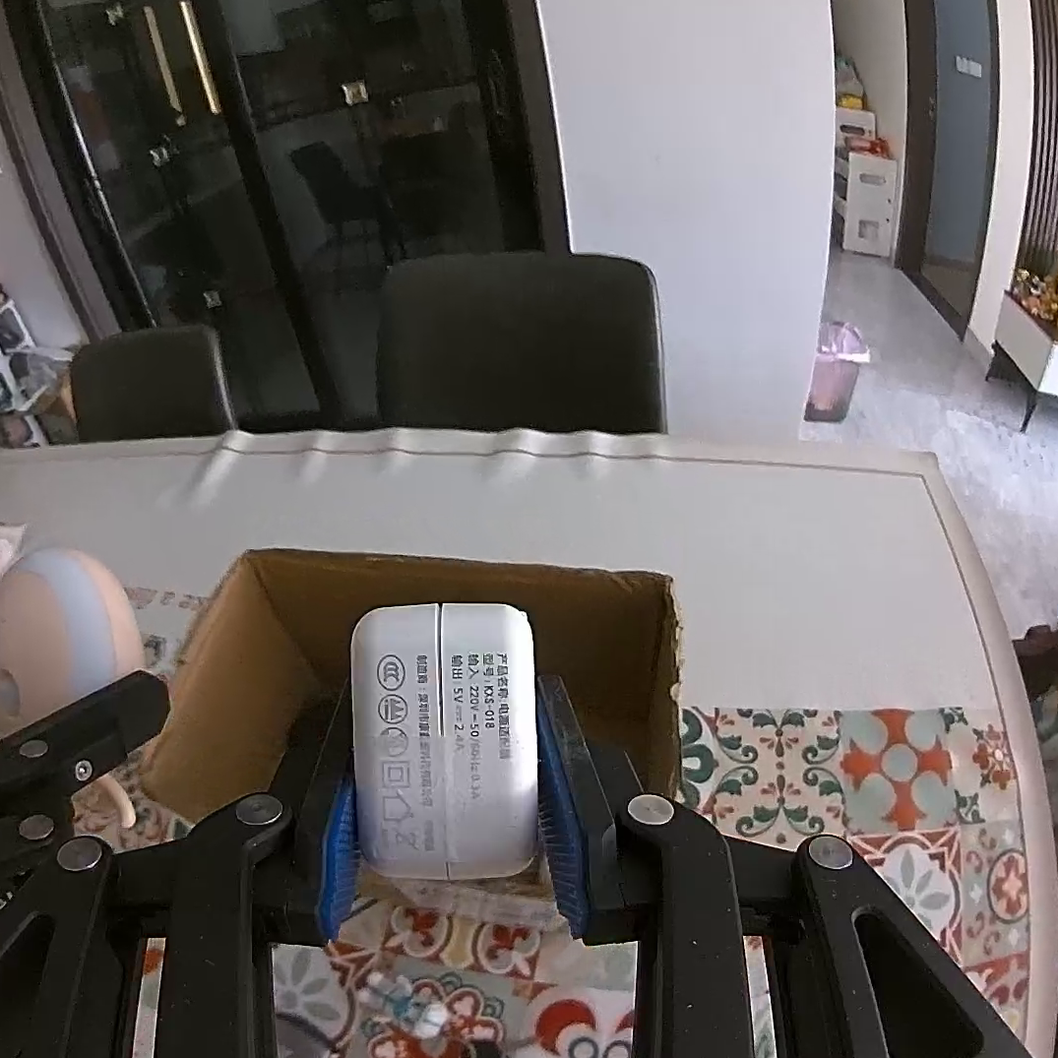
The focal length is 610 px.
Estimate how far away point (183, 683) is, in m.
0.28
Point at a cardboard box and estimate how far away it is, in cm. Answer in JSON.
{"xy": [271, 639], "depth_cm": 36.1}
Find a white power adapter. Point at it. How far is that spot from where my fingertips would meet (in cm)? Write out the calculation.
Where the fingertips would meet: pixel (457, 709), depth ≈ 12.9 cm
White power adapter: pixel (440, 679), depth ≈ 8.8 cm
Forward = object depth − fingertip depth = 8.8 − 12.9 = -4.1 cm
Right of the fingertips ≈ -0.3 cm
Down from the fingertips ≈ -1.6 cm
Total distance = √(forward² + right² + down²) = √((-4.1)² + (-0.3)² + (-1.6)²) = 4.4 cm
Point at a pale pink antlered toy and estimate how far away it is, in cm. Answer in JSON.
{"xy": [57, 635], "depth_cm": 13.4}
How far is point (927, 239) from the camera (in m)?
2.24
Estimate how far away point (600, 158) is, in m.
1.06
